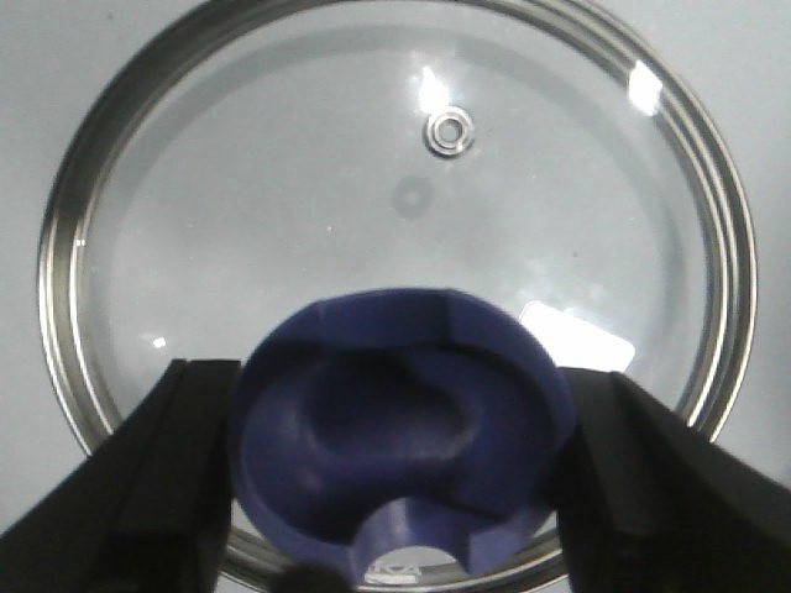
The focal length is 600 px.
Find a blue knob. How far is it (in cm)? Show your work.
Location: (402, 416)
Opposite edges: (229, 444), (575, 422)
Size in the image = sqrt((575 - 229)^2 + (444 - 422)^2) = 347 px
True size ≈ 5.3 cm
Distance = focal length * true size / size in the image = 600 * 5.3 / 347 = 9.2 cm
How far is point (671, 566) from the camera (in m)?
0.076
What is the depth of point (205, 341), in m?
0.164
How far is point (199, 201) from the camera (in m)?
0.154
